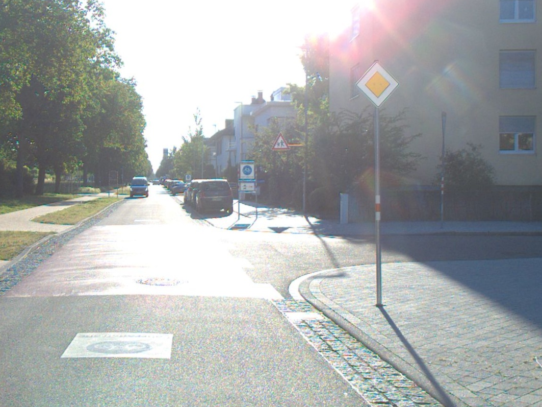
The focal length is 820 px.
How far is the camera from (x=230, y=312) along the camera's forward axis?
33.5 ft

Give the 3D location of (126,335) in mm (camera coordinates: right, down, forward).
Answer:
(-1477, 1291, 8393)

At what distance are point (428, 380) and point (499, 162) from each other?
3157cm

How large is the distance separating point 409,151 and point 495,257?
62.3 ft

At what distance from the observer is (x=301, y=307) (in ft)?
36.2

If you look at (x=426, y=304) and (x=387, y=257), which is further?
(x=387, y=257)

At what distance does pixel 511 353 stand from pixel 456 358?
0.53 m

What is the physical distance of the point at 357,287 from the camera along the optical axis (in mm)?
12654

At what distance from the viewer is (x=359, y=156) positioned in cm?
3438

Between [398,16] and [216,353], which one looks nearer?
[216,353]

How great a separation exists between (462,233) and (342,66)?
1971 centimetres

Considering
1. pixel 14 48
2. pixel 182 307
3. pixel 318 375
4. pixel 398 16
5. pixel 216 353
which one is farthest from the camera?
pixel 398 16

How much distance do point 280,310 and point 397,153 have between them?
81.4ft

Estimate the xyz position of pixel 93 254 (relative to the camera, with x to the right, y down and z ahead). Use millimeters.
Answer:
(-3766, 1024, 17311)

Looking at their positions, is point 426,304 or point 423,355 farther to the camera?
point 426,304

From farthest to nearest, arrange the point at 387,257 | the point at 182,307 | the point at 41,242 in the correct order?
the point at 41,242 > the point at 387,257 > the point at 182,307

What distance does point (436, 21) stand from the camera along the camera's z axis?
36.8 m

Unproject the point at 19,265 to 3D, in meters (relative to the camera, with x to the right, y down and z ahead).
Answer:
(-4.85, 1.14, 15.57)

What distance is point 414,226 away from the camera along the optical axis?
88.5 feet

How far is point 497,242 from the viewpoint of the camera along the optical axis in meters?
22.2

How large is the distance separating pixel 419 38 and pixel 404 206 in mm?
10798

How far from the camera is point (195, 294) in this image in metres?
11.7

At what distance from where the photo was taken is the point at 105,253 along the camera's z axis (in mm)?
17281
